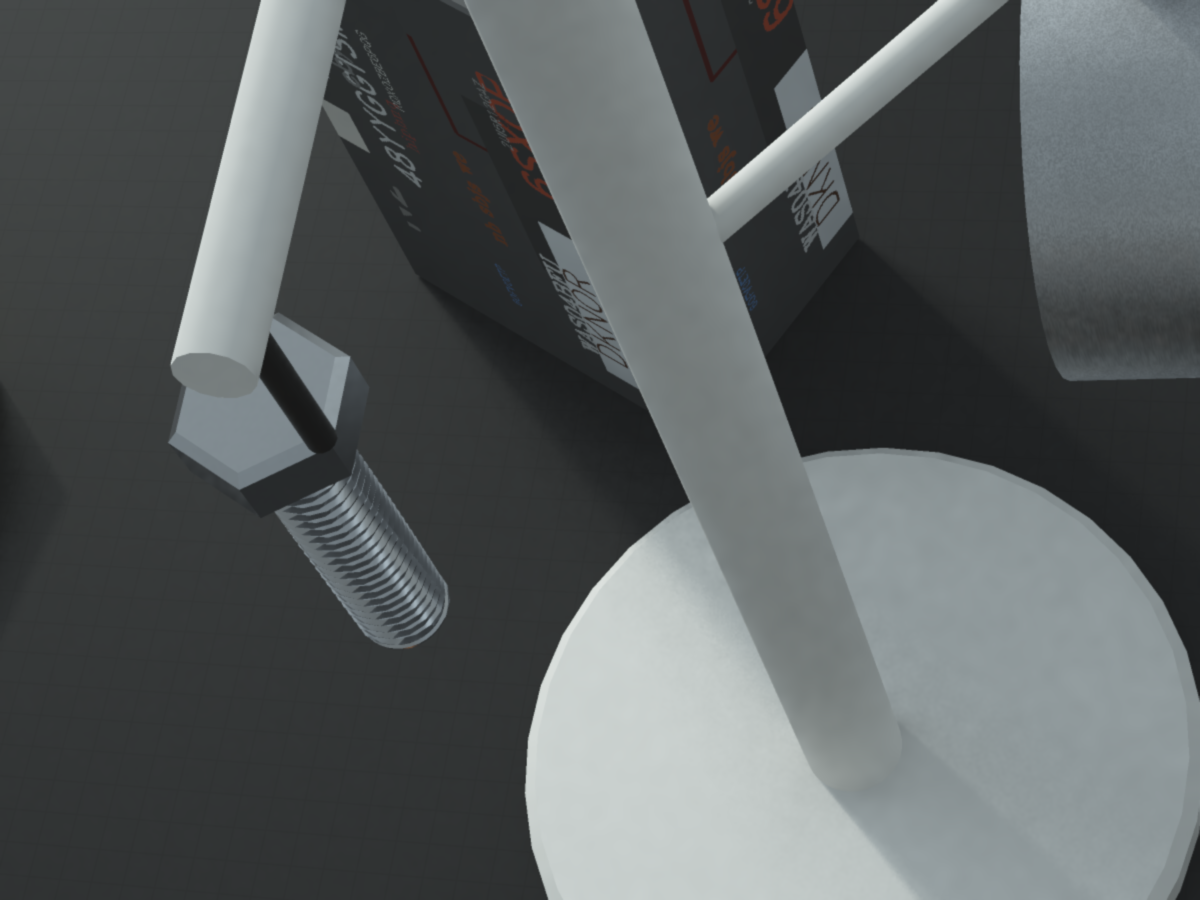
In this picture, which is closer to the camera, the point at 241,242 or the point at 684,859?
the point at 241,242

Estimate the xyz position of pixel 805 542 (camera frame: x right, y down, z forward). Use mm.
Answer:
(37, 17, 505)

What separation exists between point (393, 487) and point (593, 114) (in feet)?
1.02

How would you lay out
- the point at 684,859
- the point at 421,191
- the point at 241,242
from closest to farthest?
the point at 241,242 < the point at 684,859 < the point at 421,191

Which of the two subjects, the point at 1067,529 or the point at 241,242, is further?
the point at 1067,529

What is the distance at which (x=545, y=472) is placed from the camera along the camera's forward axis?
2.215 ft

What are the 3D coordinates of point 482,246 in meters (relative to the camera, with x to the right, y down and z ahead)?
(-0.028, -0.048, 0.654)

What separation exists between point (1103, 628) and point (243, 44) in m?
0.30

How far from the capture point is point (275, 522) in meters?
0.69

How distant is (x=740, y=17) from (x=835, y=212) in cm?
9.2

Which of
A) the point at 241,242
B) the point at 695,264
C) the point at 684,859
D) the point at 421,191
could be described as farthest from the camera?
the point at 421,191

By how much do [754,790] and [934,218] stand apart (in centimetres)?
15.9

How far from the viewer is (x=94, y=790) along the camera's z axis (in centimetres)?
66.3

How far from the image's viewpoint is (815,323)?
2.221 feet

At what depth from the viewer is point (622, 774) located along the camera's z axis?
2.028 feet

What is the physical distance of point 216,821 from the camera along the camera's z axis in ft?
2.14

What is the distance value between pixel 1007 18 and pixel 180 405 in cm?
44.6

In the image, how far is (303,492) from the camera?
0.30 m

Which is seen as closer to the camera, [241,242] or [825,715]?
[241,242]

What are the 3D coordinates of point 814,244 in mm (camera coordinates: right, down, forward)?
(51, -49, 667)

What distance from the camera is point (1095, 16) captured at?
0.44m

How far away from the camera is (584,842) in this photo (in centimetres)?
61.3

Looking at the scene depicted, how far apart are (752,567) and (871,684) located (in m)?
0.07
